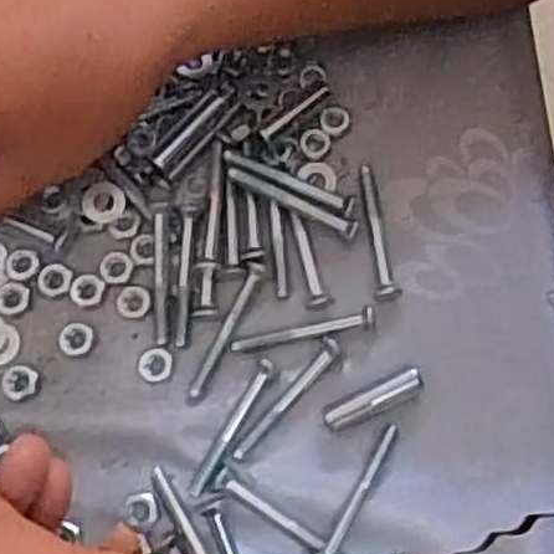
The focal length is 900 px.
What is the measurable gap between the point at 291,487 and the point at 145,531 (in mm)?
55

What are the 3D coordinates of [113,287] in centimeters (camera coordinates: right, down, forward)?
(-6.4, 0.4, 36.3)

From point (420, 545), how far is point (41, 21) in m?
0.228

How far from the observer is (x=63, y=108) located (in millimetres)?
308

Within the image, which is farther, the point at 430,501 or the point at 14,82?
the point at 430,501

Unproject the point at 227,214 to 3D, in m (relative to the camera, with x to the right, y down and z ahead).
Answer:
(-0.020, -0.025, 0.361)

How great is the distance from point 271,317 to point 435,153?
0.320ft

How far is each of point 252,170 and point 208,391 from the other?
88 mm

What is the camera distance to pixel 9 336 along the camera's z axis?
0.362 meters

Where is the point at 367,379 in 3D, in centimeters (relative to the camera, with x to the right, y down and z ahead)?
(3.5, 3.9, 35.3)

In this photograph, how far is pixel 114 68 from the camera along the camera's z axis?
1.002ft

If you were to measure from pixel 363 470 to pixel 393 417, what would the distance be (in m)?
0.022

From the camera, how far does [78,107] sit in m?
0.310

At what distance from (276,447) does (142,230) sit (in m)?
0.100

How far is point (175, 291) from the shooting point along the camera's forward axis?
1.184ft

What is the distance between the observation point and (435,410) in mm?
349

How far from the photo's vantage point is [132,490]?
13.60 inches

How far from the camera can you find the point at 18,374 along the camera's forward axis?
0.356 meters

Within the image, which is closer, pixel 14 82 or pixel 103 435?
pixel 14 82

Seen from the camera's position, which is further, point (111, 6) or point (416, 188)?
point (416, 188)

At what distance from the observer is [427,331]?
14.01 inches
